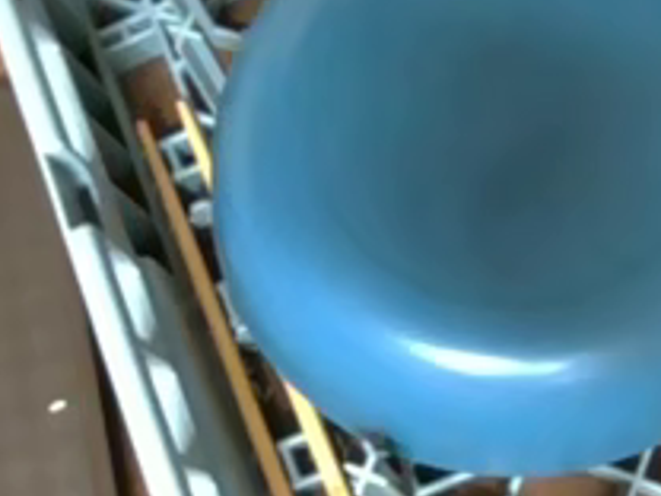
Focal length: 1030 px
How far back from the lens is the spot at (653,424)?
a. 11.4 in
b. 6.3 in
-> a.
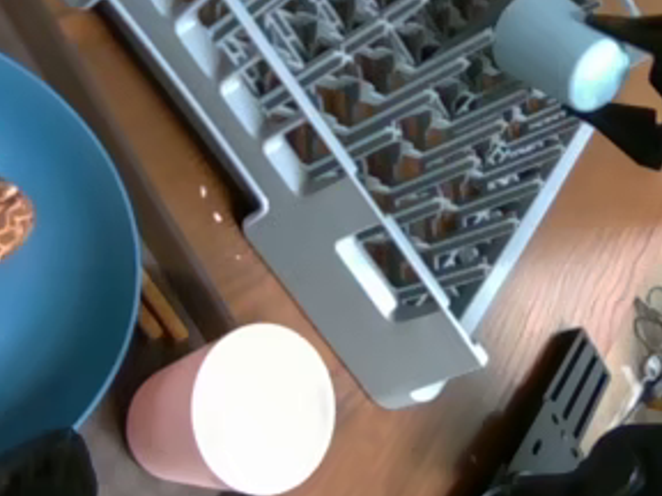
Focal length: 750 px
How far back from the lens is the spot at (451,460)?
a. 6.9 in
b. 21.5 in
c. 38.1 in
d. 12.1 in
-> b.
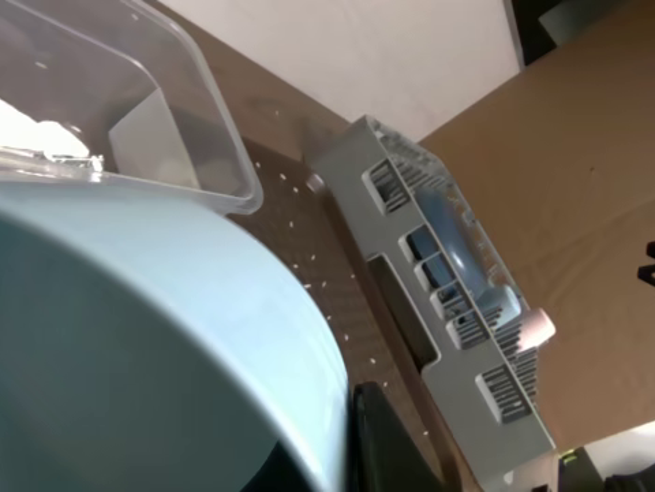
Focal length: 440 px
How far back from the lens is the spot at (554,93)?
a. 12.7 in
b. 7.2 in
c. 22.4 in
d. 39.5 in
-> d.
